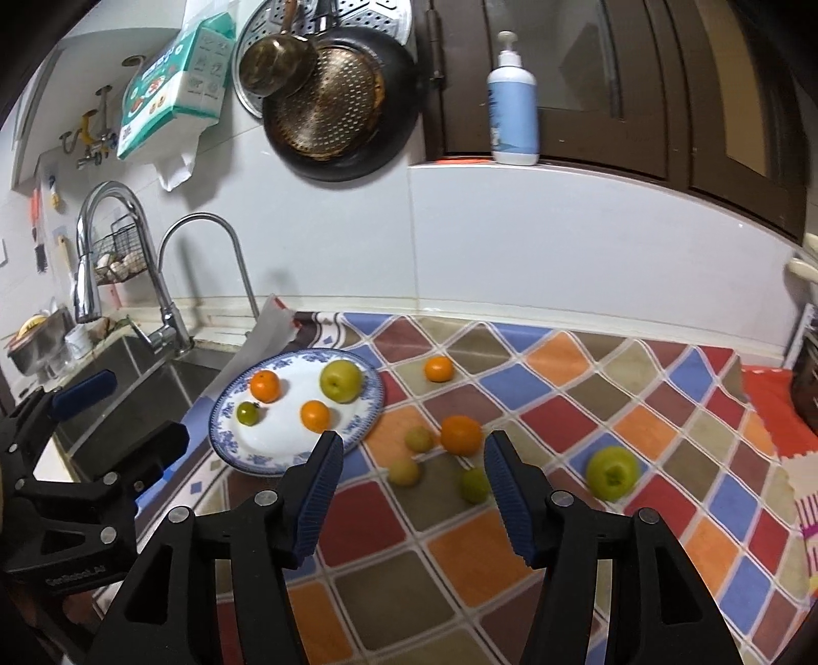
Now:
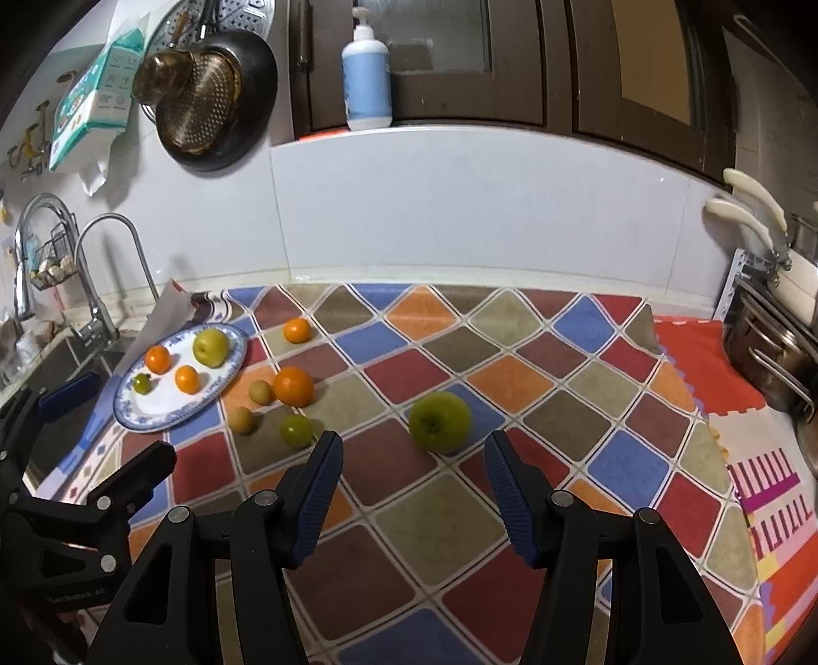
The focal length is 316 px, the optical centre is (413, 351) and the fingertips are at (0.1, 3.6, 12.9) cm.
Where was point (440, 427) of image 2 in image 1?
[620, 479]
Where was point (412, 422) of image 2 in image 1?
[589, 474]
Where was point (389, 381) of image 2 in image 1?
[546, 429]
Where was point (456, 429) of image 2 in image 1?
[630, 481]
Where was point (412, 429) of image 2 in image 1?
[587, 480]
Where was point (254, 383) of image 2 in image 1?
[413, 430]
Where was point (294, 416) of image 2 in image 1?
[464, 468]
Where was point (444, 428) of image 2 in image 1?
[623, 480]
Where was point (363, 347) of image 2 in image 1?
[510, 390]
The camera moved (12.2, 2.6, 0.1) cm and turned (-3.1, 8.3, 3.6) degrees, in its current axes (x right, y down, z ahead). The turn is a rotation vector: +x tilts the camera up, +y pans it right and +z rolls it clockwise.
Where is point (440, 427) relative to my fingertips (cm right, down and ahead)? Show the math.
Match in image 1: (620, 479)
Lens distortion: too large to triangulate
Depth ≈ 22.7 cm
Right of the camera ≈ 2.0 cm
Down from the camera ≈ 5.6 cm
Offset = (right, down, depth) - fingertips = (2.0, 5.6, 22.7) - (0.1, 3.6, 12.9) = (1.9, 2.0, 9.8) cm
If I closed now, would that point be between the fingertips? no
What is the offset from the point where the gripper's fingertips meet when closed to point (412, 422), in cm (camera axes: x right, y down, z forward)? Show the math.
Match in image 1: (589, 474)
Lens distortion: too large to triangulate
Depth ≈ 23.8 cm
Right of the camera = (x - centre x) × depth / focal length = (412 - 413) × 23.8 / 316 = -0.1 cm
Down from the camera = (y - centre y) × depth / focal length = (422 - 351) × 23.8 / 316 = 5.3 cm
Offset = (right, down, depth) - fingertips = (-0.1, 5.3, 23.8) - (0.1, 3.6, 12.9) = (-0.2, 1.7, 10.9) cm
If I closed now, would that point be between the fingertips? no
